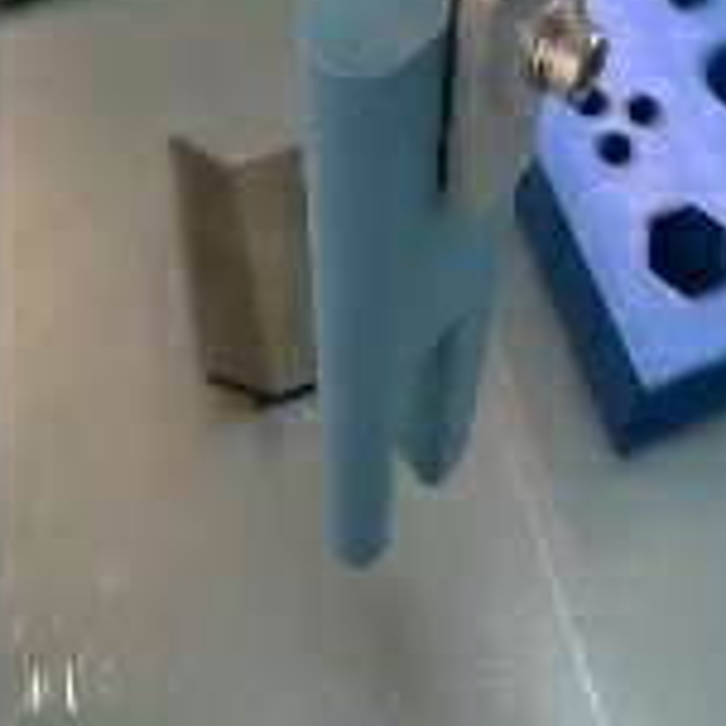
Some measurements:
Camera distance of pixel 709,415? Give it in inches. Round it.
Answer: 14 inches
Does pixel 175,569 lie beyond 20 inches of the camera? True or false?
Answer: false
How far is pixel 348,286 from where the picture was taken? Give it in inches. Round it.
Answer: 6 inches
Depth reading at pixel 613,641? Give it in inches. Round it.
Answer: 13 inches
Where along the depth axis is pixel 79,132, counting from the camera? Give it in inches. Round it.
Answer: 18 inches
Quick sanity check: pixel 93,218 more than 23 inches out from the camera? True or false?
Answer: false
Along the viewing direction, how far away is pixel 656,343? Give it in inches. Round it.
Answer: 13 inches
